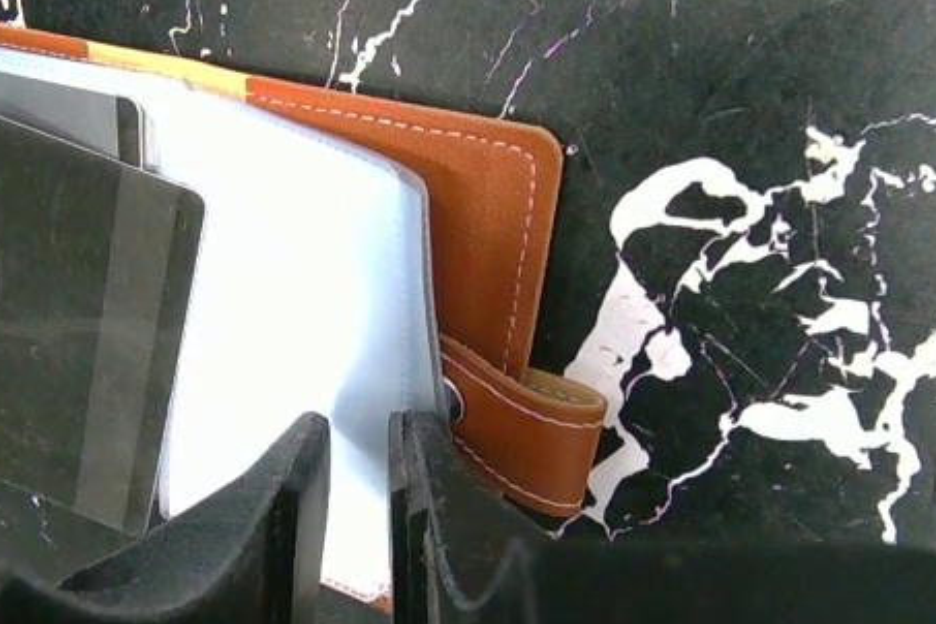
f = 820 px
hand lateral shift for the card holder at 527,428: 0.03 meters right.
